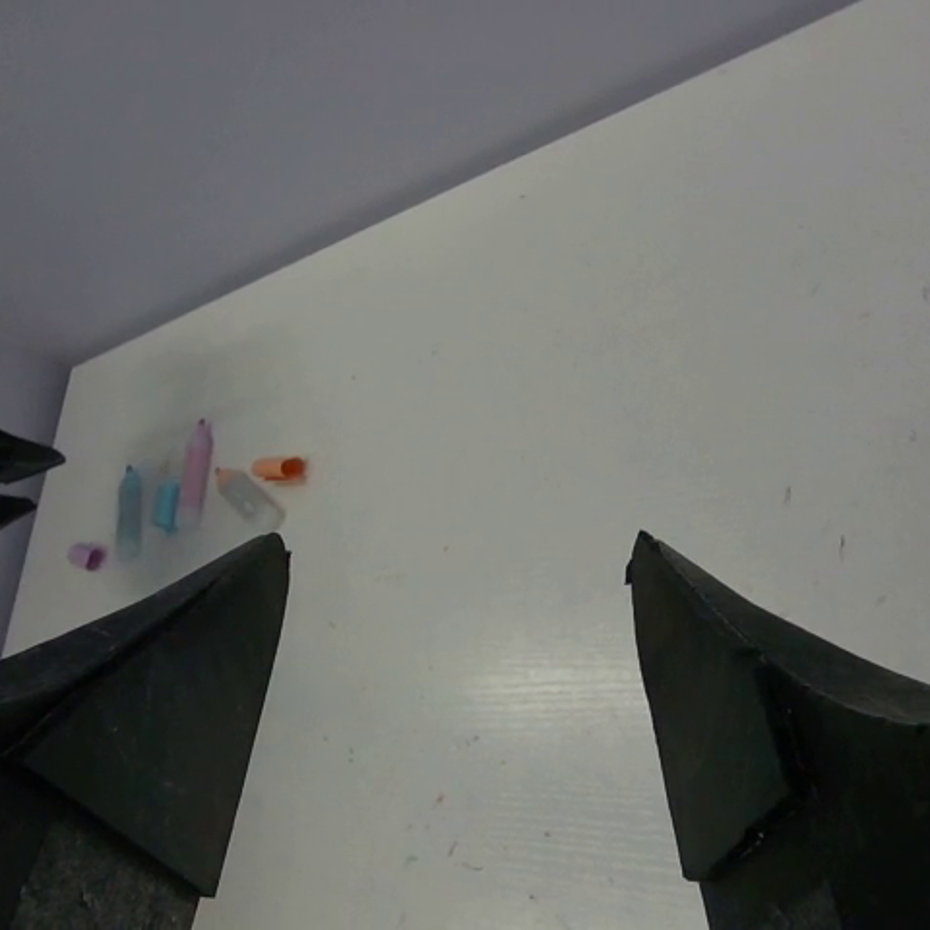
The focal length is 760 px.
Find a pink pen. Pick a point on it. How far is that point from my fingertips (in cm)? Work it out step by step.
Where the fingertips would meet: pixel (454, 555), depth ≈ 14.9 cm
Pink pen: pixel (198, 464), depth ≈ 68.3 cm
Ahead = object depth - fingertip depth = 68.3 - 14.9 = 53.4 cm
Right of the fingertips ≈ -25.0 cm
Down from the fingertips ≈ -1.6 cm
Straight-line distance = sqrt(ahead^2 + right^2 + down^2) = sqrt(53.4^2 + (-25.0)^2 + (-1.6)^2) = 59.0 cm
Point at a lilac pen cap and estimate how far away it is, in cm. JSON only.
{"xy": [86, 557], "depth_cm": 73.5}
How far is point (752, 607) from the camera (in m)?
0.10
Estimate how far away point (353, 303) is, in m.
0.64
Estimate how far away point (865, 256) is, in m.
0.40
